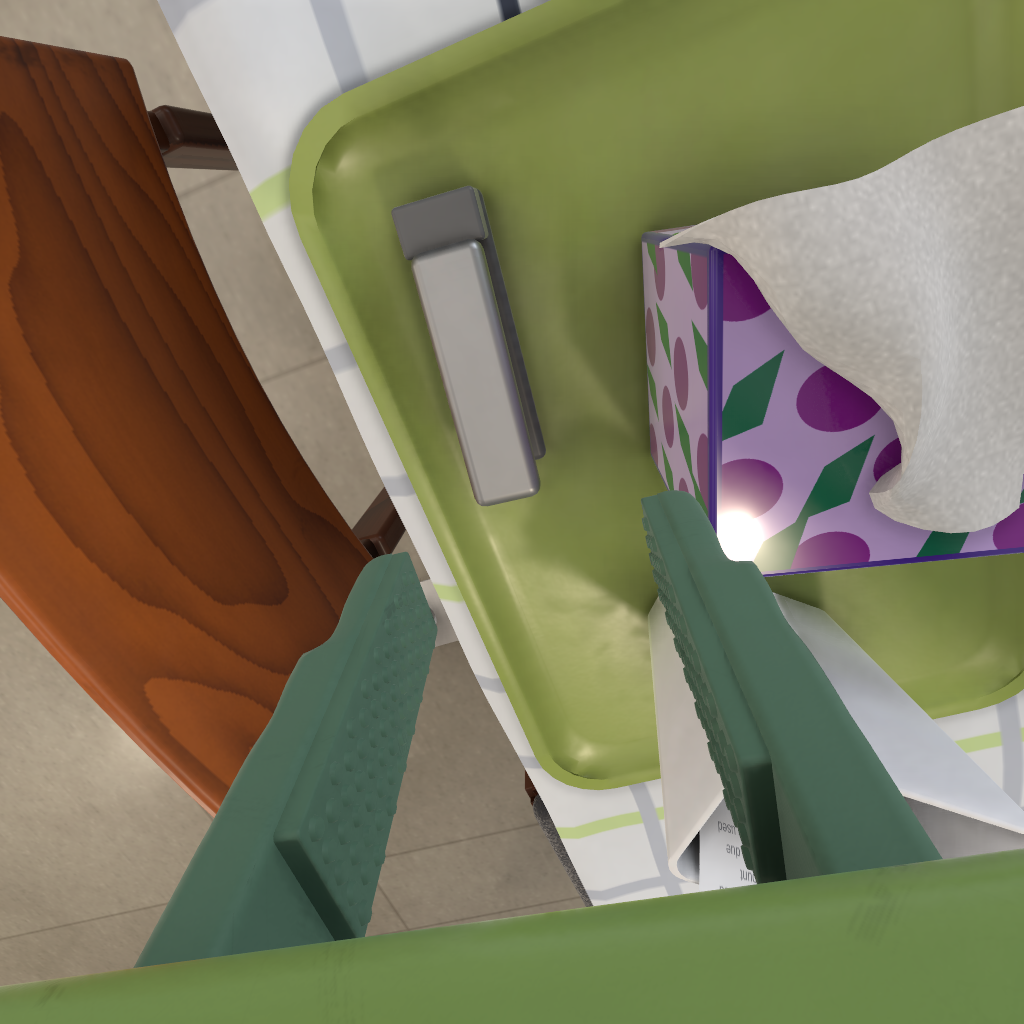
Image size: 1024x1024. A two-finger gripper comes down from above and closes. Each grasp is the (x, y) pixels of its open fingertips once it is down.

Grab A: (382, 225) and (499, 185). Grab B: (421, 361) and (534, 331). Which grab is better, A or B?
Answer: B

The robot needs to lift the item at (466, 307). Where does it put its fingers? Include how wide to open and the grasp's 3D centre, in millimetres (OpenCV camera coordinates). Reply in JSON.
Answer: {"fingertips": [[421, 362], [534, 329]], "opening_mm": 53, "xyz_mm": [-15, -74, 278]}

